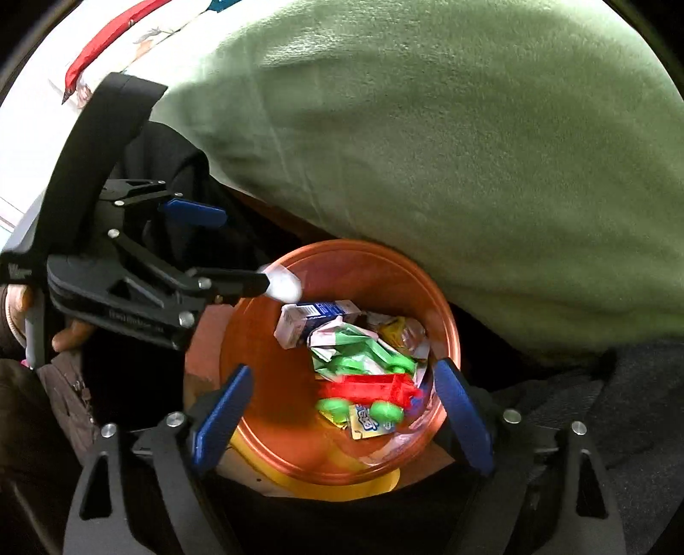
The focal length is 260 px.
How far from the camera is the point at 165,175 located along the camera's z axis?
9.05 inches

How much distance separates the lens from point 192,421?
6.9 cm

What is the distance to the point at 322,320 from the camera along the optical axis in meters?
0.252

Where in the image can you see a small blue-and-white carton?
(314, 322)

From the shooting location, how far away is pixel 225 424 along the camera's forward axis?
0.078 metres

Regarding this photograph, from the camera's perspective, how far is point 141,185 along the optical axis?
123 millimetres

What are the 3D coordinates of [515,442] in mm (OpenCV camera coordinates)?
(50, 43, 56)

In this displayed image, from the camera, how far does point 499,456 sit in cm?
5.3

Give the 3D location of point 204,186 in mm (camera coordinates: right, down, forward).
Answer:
(-163, -126, 261)

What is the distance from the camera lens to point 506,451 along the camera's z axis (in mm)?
53

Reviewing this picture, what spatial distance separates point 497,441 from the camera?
0.059 m
